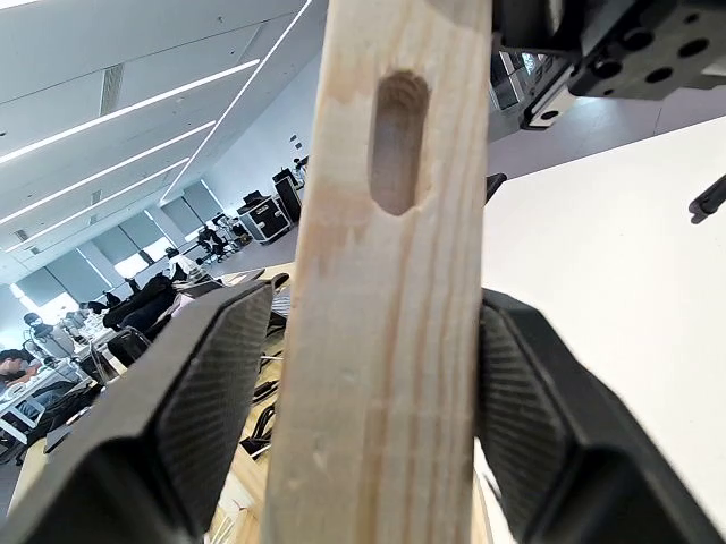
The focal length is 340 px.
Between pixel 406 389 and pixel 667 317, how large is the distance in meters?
0.418

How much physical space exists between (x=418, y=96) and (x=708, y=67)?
0.086 m

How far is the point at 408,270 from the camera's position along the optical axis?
0.253ft

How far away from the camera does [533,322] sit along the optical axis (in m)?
0.068

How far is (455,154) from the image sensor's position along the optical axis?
7.8 centimetres

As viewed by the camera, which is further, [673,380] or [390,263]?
[673,380]

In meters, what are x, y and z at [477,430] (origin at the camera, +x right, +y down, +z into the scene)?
(0.026, 0.033, 0.076)

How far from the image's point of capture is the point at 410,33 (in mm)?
82

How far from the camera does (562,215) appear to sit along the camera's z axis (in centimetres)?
63.9

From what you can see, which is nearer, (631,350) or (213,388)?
(213,388)

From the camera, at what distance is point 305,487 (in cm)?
7.4

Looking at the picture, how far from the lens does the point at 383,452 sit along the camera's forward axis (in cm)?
7.4

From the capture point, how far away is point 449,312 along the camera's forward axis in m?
0.074

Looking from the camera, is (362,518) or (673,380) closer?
(362,518)

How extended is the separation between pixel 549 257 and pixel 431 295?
0.559 meters

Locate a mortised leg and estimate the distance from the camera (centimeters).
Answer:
[386, 374], 7.6 centimeters

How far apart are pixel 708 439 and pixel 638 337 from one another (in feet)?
0.396

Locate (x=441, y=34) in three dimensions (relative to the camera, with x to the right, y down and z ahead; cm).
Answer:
(1.9, -5.9, 8.3)
